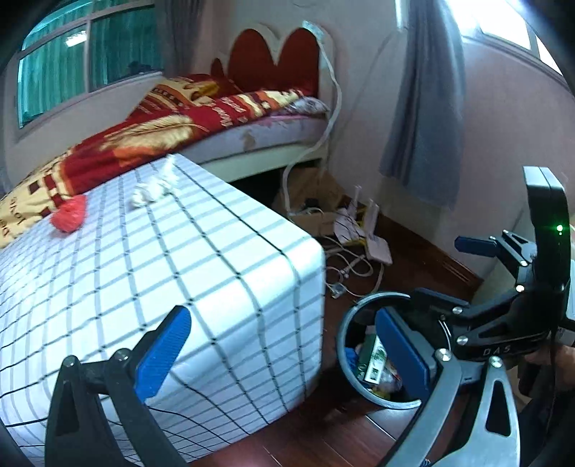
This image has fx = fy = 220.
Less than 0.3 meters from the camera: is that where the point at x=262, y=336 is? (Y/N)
Y
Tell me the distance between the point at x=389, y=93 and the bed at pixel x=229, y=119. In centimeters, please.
Around 62.7 centimeters, point to point.
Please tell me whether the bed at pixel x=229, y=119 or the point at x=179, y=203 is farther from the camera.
The farther one is the bed at pixel x=229, y=119.
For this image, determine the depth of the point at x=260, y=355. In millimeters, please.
It's about 226 millimeters away.
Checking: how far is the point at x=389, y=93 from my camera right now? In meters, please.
0.638 meters or so.
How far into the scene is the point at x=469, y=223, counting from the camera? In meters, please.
It's about 0.604 meters away.
